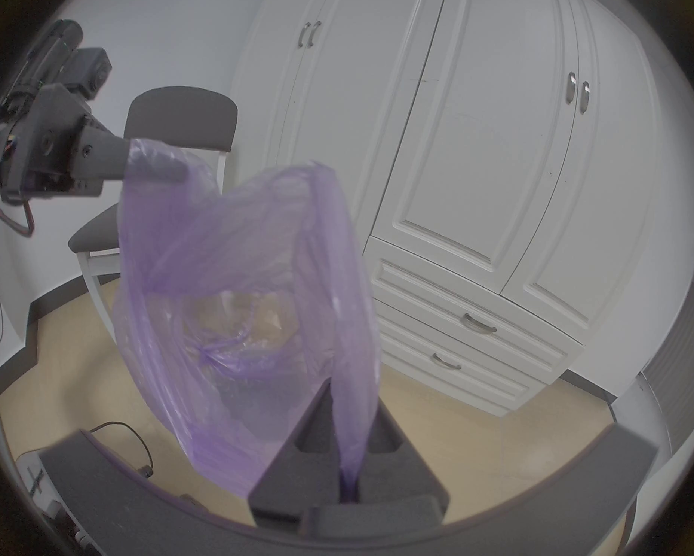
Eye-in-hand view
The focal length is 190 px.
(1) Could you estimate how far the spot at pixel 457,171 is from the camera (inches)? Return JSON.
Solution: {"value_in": 15.3}
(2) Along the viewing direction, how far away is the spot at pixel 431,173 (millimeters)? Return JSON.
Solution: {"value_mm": 417}
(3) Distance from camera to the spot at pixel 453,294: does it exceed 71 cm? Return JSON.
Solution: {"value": false}
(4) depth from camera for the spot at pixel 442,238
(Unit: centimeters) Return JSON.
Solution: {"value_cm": 46.7}
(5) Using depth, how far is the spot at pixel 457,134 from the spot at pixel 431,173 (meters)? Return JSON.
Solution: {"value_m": 0.115}
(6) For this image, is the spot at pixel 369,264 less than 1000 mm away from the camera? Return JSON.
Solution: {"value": true}
